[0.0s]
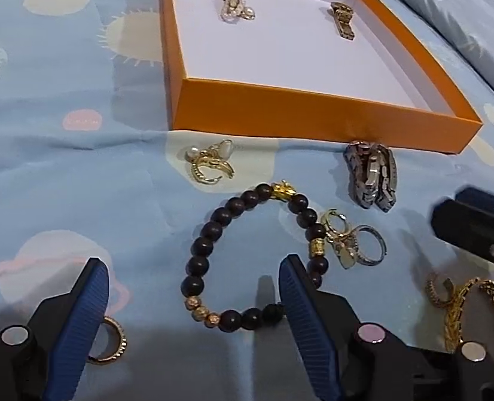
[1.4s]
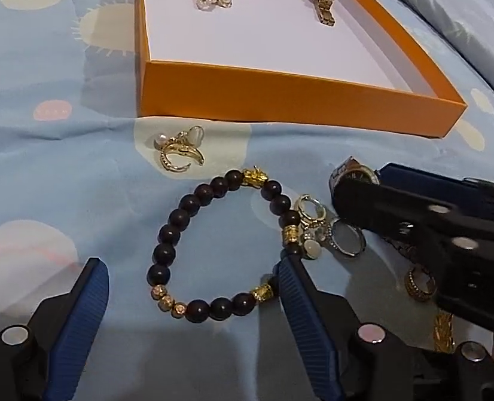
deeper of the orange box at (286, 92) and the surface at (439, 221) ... The orange box at (286, 92).
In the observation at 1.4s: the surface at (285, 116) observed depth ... 18 cm.
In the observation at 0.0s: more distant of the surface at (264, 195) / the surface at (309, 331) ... The surface at (264, 195).
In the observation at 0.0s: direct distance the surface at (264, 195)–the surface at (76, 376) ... 11 cm.
